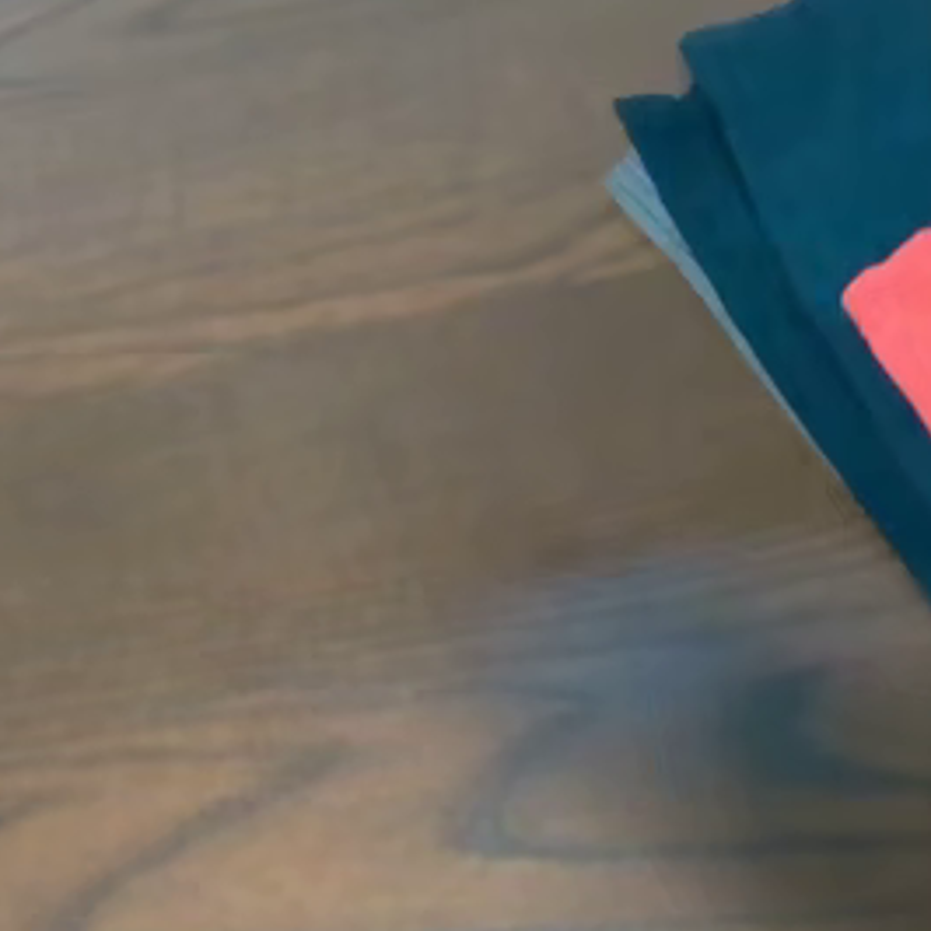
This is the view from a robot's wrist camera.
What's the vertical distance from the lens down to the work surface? 0.356 meters
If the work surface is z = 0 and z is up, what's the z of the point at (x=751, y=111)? 0.026 meters
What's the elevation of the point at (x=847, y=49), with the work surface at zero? 0.032 meters
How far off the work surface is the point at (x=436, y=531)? 0.000 meters
